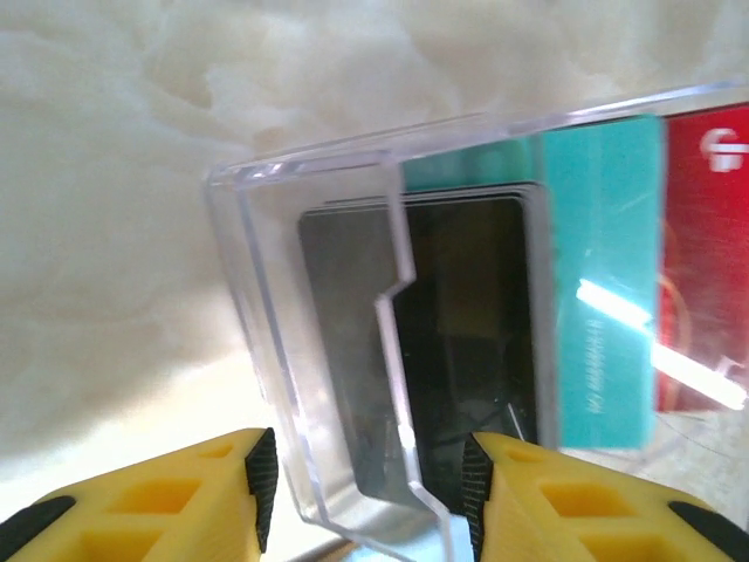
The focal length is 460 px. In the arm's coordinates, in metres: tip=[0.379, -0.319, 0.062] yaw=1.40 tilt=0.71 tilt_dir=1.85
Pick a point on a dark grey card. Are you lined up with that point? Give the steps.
Dark grey card: at (468, 353)
Where the gripper would land, going straight down: (278, 390)
Offset right in the picture ≈ 0.022 m
Offset up in the picture ≈ 0.018 m
Picture right, in the arm's axes = (cos(yaw), sin(yaw)) = (cos(1.40), sin(1.40)) = (0.170, 0.985)
Picture up, in the arm's axes = (-sin(yaw), cos(yaw)) = (-0.985, 0.170)
Move = offset right × picture right + offset up × picture up = 0.022 × (0.170, 0.985) + 0.018 × (-0.985, 0.170) = (-0.014, 0.025) m
New position = tip + move = (0.379, -0.319) + (-0.014, 0.025) = (0.365, -0.294) m
Distance to move = √((-0.014)² + 0.025²) = 0.029 m
Lined up (within 0.02 m)? 0.029 ≥ 0.02, so no
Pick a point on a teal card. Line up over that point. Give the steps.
Teal card: at (597, 294)
Where the gripper would land, going straight down: (278, 390)
Offset right in the picture ≈ 0.057 m
Offset up in the picture ≈ 0.029 m
Picture right, in the arm's axes = (cos(yaw), sin(yaw)) = (cos(1.40), sin(1.40)) = (0.170, 0.985)
Picture up, in the arm's axes = (-sin(yaw), cos(yaw)) = (-0.985, 0.170)
Move = offset right × picture right + offset up × picture up = 0.057 × (0.170, 0.985) + 0.029 × (-0.985, 0.170) = (-0.019, 0.061) m
New position = tip + move = (0.379, -0.319) + (-0.019, 0.061) = (0.360, -0.258) m
Distance to move = √((-0.019)² + 0.061²) = 0.064 m
Lined up already (within 0.02 m)? 0.064 ≥ 0.02, so no
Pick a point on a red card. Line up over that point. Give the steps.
Red card: at (702, 234)
Where the gripper would land, going straight down: (278, 390)
Offset right in the picture ≈ 0.089 m
Offset up in the picture ≈ 0.043 m
Picture right, in the arm's axes = (cos(yaw), sin(yaw)) = (cos(1.40), sin(1.40)) = (0.170, 0.985)
Picture up, in the arm's axes = (-sin(yaw), cos(yaw)) = (-0.985, 0.170)
Move = offset right × picture right + offset up × picture up = 0.089 × (0.170, 0.985) + 0.043 × (-0.985, 0.170) = (-0.027, 0.095) m
New position = tip + move = (0.379, -0.319) + (-0.027, 0.095) = (0.352, -0.224) m
Distance to move = √((-0.027)² + 0.095²) = 0.099 m
Lined up already (within 0.02 m)? 0.099 ≥ 0.02, so no
